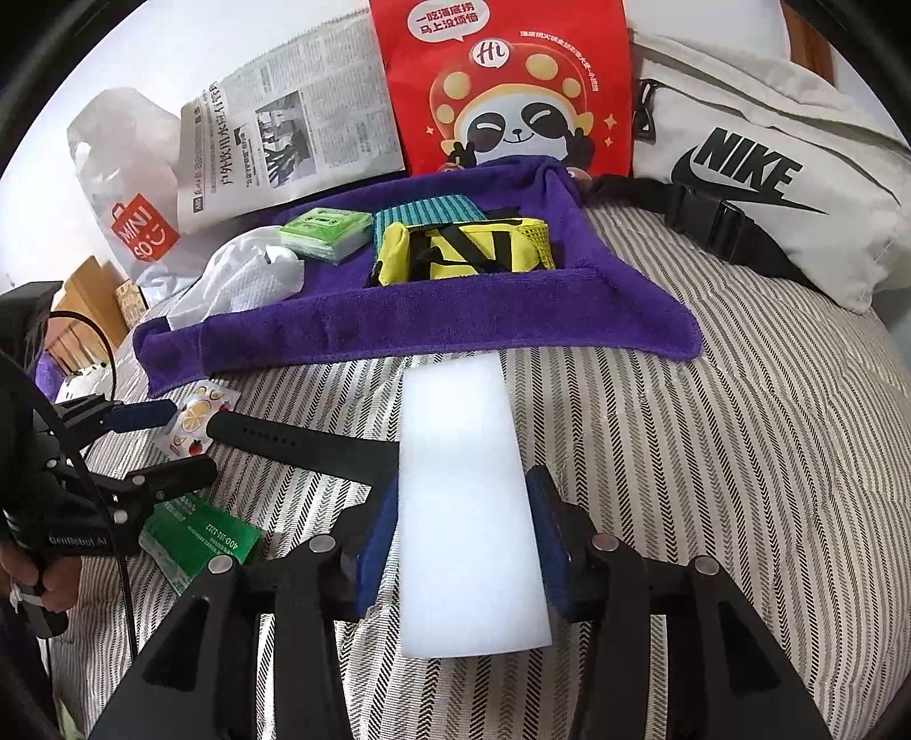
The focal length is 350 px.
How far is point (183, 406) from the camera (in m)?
0.19
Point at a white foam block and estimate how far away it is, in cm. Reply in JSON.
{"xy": [470, 566], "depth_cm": 8.3}
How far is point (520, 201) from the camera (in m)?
0.28
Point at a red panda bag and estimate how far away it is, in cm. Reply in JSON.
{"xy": [523, 91], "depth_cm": 22.8}
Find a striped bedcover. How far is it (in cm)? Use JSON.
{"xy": [729, 473], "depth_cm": 10.9}
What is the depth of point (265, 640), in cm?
9.2
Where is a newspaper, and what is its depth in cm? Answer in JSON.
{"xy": [302, 122], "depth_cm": 25.9}
